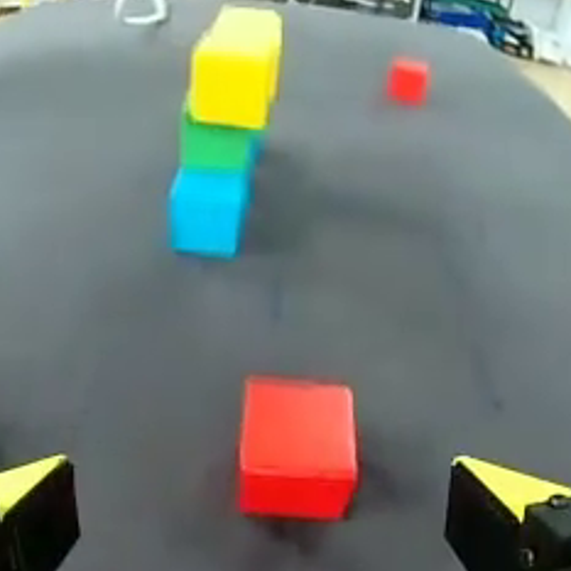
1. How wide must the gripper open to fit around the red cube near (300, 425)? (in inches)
1.2
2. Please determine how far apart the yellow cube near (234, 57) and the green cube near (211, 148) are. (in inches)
1.7
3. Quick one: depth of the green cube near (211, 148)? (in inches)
8.6
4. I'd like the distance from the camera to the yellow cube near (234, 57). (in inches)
7.3
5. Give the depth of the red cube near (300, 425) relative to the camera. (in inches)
5.2
